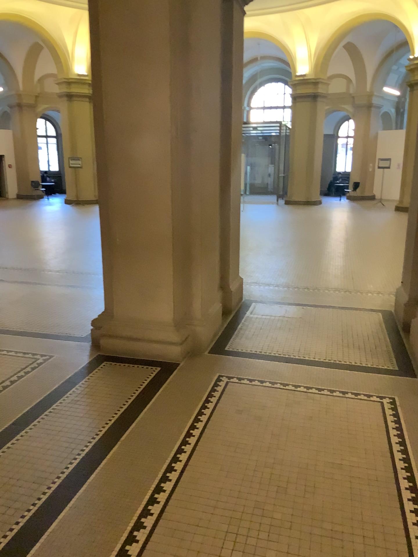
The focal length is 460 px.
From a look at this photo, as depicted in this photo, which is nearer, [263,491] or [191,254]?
[263,491]

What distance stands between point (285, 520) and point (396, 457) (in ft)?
2.62

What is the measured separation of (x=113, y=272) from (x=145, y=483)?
189cm

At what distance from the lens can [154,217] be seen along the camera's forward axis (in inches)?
141

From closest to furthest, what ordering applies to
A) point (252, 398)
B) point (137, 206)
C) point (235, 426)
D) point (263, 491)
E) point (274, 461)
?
1. point (263, 491)
2. point (274, 461)
3. point (235, 426)
4. point (252, 398)
5. point (137, 206)

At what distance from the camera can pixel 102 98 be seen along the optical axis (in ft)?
11.4

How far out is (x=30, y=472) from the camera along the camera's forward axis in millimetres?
2336

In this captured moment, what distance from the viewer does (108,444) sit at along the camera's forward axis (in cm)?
258

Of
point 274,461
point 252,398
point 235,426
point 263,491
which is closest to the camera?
point 263,491

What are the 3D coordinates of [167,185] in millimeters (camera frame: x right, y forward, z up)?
(-312, 3564, 674)

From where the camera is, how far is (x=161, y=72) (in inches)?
132

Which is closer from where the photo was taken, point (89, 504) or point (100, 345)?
point (89, 504)

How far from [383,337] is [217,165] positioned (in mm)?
2130

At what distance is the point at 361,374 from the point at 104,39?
314 cm

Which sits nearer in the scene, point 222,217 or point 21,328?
point 222,217

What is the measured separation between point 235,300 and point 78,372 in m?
1.75

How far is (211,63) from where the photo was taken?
368cm

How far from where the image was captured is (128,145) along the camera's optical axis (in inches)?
138

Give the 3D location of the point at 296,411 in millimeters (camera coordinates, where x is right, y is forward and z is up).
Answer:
(560, 2943, -884)

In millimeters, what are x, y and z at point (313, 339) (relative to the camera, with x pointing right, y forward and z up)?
(951, 4172, -605)

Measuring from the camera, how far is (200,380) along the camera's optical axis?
3350 millimetres

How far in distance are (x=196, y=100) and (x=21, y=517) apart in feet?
10.0

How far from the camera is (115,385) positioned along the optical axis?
3.28m
